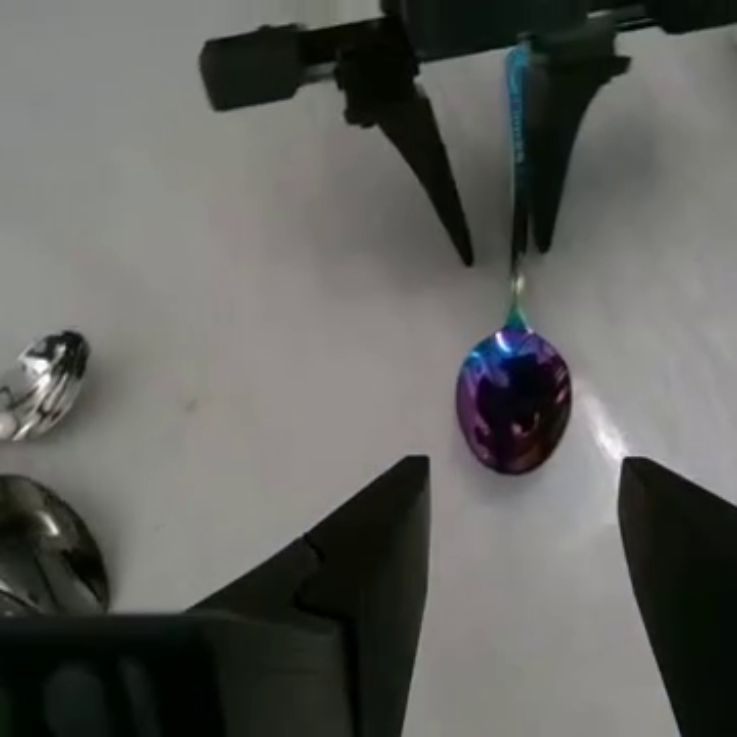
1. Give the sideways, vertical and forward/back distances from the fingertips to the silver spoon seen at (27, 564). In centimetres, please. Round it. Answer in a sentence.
The move is 17 centimeters left, 9 centimeters down and 10 centimeters forward.
